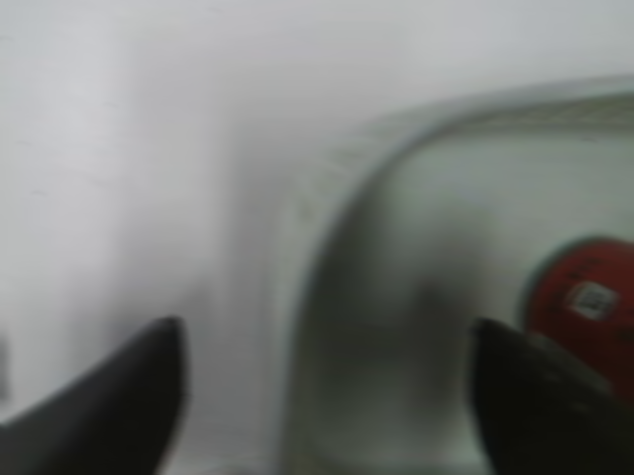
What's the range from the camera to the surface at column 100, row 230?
The surface at column 100, row 230 sits about 13.6 centimetres away.
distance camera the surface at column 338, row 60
13.7 centimetres or so.
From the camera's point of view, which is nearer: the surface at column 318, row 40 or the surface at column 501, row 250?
That's the surface at column 318, row 40.
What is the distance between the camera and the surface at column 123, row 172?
Roughly 13.3 centimetres from the viewpoint.
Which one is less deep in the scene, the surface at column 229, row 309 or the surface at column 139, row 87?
The surface at column 139, row 87 is nearer.
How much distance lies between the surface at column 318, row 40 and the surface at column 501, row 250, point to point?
The distance is about 8.8 centimetres.
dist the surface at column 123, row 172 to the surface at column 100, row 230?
Around 1.7 centimetres.
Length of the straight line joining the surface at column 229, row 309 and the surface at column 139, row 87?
That's roughly 6.6 centimetres.
